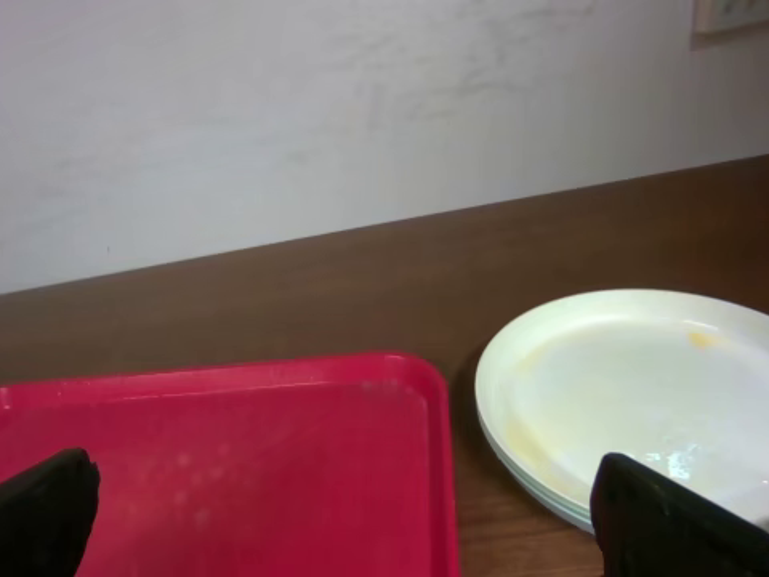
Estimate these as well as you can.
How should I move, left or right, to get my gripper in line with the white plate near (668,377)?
From what I can see, right.
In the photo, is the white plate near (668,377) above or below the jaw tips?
The white plate near (668,377) appears above the jaw tips in the photo.
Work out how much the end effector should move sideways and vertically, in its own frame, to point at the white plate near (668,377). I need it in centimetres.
Move the gripper 19.7 cm right and 10.9 cm down.
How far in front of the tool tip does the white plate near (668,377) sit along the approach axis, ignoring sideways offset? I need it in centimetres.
Around 19.2 cm forward.
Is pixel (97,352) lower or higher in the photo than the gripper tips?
Pixel (97,352) is higher in the photo.
